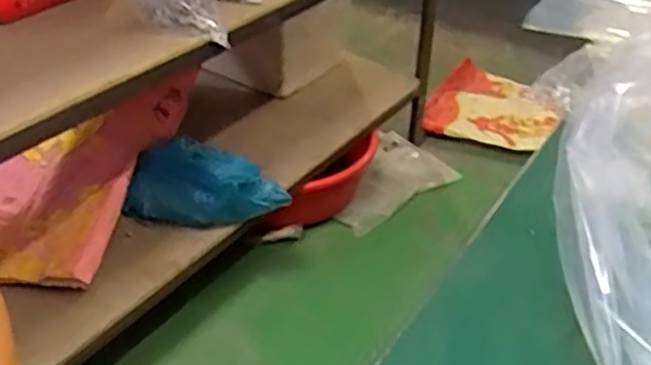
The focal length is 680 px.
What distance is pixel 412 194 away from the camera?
5.333 ft

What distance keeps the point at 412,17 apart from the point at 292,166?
1.00m

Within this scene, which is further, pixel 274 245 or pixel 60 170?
pixel 274 245

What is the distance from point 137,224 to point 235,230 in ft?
0.57

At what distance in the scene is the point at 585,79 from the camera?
553 mm

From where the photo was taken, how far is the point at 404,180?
1649 millimetres

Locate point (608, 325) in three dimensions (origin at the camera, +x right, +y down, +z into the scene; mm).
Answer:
(136, 69, 326)

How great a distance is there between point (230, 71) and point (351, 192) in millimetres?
410

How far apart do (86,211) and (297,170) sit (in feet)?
1.59

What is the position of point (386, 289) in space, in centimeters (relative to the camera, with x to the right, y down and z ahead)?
(12.6, 22.1, 139.8)

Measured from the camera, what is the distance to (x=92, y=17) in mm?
1038

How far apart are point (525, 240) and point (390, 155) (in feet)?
4.06

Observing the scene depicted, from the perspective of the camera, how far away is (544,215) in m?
0.47

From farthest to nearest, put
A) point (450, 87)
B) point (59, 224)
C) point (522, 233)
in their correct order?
1. point (450, 87)
2. point (59, 224)
3. point (522, 233)

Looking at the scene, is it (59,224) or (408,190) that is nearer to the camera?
(59,224)

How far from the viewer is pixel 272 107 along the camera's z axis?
60.84 inches

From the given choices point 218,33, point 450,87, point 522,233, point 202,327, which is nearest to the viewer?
point 522,233

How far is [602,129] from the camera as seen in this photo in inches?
12.63

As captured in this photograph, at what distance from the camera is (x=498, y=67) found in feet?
7.04

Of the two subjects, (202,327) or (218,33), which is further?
(202,327)

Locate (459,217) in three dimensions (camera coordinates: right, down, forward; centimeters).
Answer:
(30.6, 8.1, 155.2)

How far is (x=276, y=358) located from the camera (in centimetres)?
132.8

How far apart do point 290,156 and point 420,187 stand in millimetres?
343
